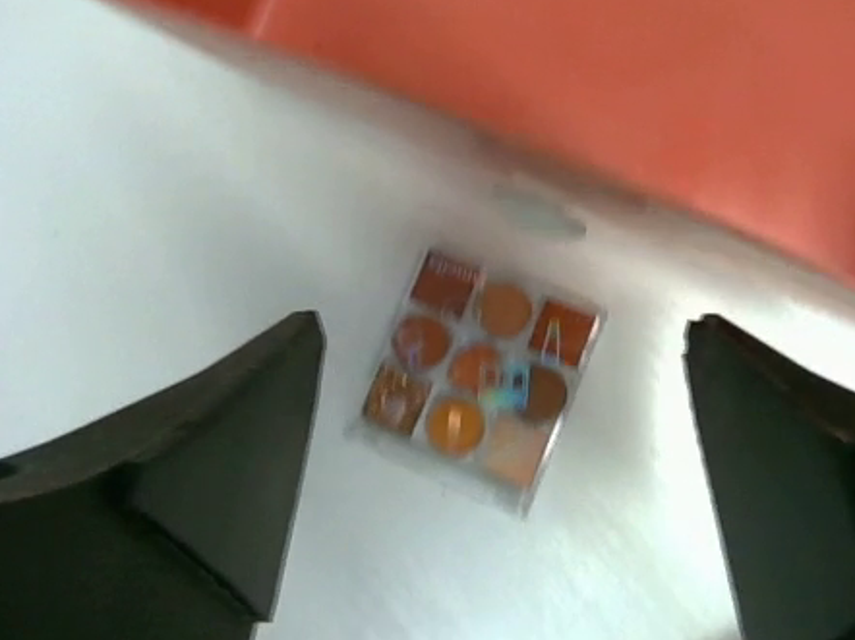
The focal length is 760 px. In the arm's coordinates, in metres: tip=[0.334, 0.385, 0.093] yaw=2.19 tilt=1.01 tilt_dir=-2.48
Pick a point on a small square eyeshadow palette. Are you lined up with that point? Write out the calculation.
Small square eyeshadow palette: at (480, 374)
Where the gripper would land if lowered vertically: (527, 332)
Offset right in the image: about -0.016 m
Offset up in the image: about -0.013 m
Image right, in the arm's axes = (cos(yaw), sin(yaw)) = (cos(2.19), sin(2.19)) = (-0.580, 0.814)
Image up, in the arm's axes = (-sin(yaw), cos(yaw)) = (-0.814, -0.580)
Move = offset right * image right + offset up * image up = -0.016 * (-0.580, 0.814) + (-0.013) * (-0.814, -0.580) = (0.020, -0.005) m
Goal = tip + move = (0.334, 0.385) + (0.020, -0.005) = (0.354, 0.380) m
Length of the move = sqrt(0.020^2 + (-0.005)^2) = 0.021 m
Lined up (within 0.02 m)? 0.021 >= 0.02, so no
